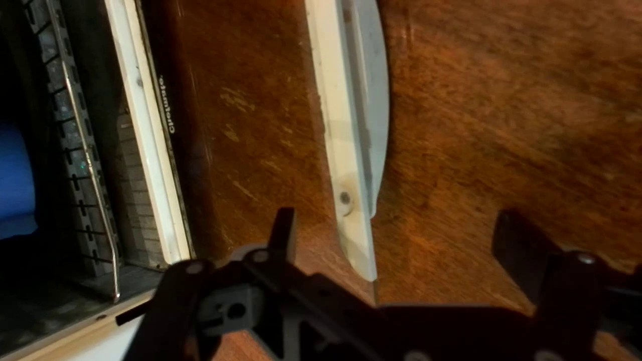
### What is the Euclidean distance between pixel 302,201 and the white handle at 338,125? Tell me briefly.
Around 8.1 cm, point to point.

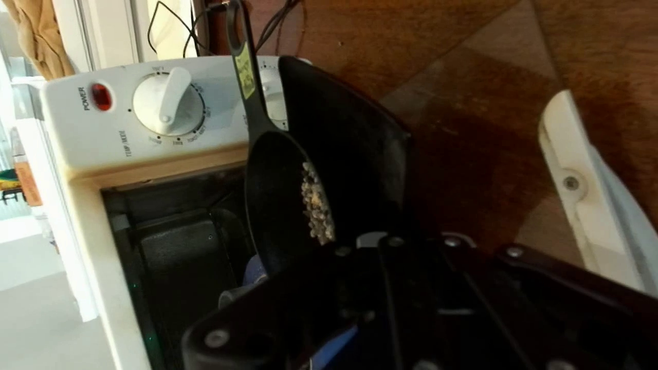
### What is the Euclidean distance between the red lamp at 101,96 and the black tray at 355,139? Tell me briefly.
Around 15.3 cm, point to point.

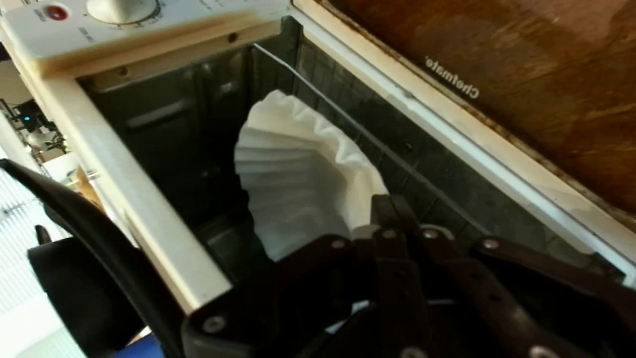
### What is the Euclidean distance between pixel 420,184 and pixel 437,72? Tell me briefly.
Around 8.0 cm, point to point.

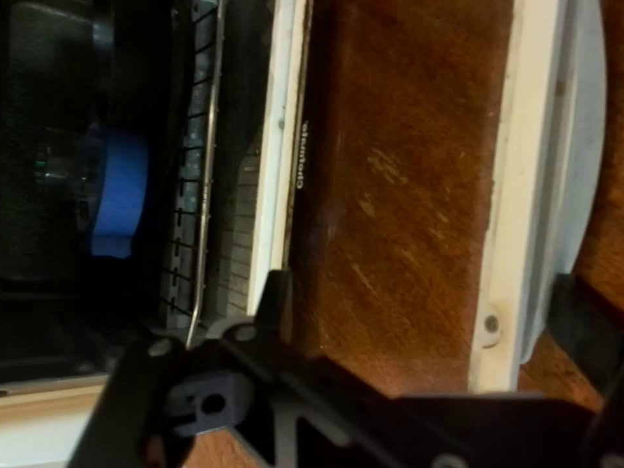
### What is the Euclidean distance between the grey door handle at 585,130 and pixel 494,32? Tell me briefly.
Around 7.6 cm, point to point.

